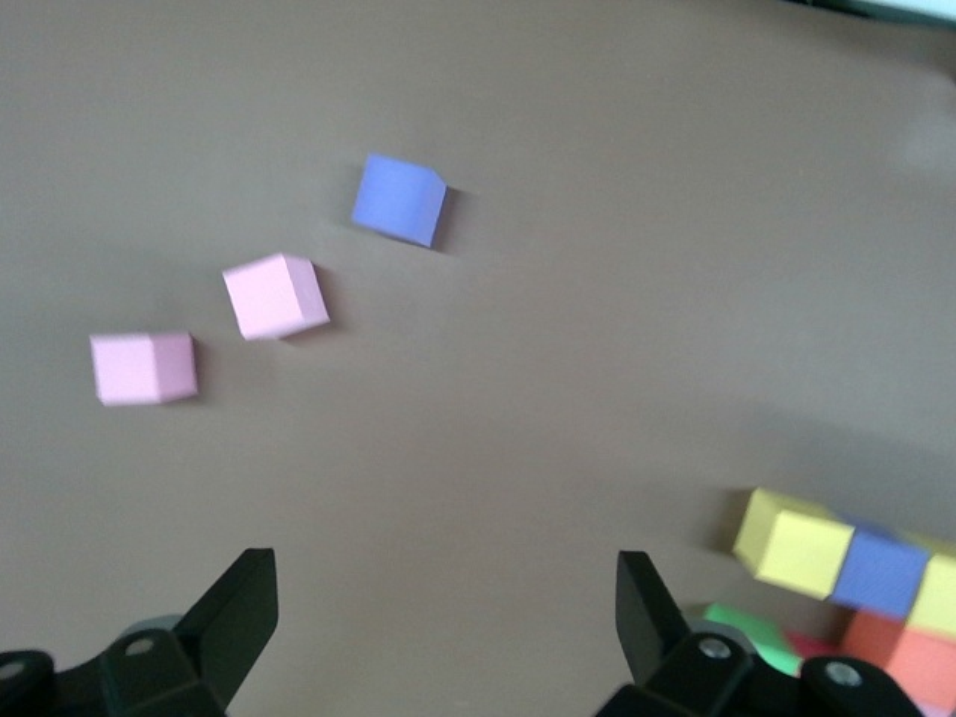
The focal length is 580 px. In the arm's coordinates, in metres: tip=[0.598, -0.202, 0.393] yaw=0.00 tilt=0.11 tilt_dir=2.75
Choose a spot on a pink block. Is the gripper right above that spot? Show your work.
Pink block: at (274, 290)
Spot straight below the gripper: (516, 410)
Offset right in the picture ~ -0.211 m
Offset up in the picture ~ 0.116 m
Picture right, in the arm's axes = (cos(yaw), sin(yaw)) = (cos(0.00), sin(0.00)) = (1.000, 0.000)
Picture up, in the arm's axes = (-sin(yaw), cos(yaw)) = (0.000, 1.000)
Move = offset right * picture right + offset up * picture up = -0.211 * (1.000, 0.000) + 0.116 * (0.000, 1.000) = (-0.211, 0.116) m
New position = tip + move = (0.598, -0.202) + (-0.211, 0.116) = (0.387, -0.086) m
Length of the move = sqrt((-0.211)**2 + 0.116**2) = 0.241 m
Lined up (within 0.02 m)? 0.241 >= 0.02, so no
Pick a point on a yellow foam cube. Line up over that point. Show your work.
Yellow foam cube: at (792, 544)
Spot straight below the gripper: (516, 410)
Offset right in the picture ~ 0.232 m
Offset up in the picture ~ -0.108 m
Picture right, in the arm's axes = (cos(yaw), sin(yaw)) = (cos(0.00), sin(0.00)) = (1.000, 0.000)
Picture up, in the arm's axes = (-sin(yaw), cos(yaw)) = (0.000, 1.000)
Move = offset right * picture right + offset up * picture up = 0.232 * (1.000, 0.000) + (-0.108) * (0.000, 1.000) = (0.232, -0.108) m
New position = tip + move = (0.598, -0.202) + (0.232, -0.108) = (0.830, -0.310) m
Length of the move = sqrt(0.232**2 + (-0.108)**2) = 0.256 m
Lined up already (within 0.02 m)? 0.256 >= 0.02, so no
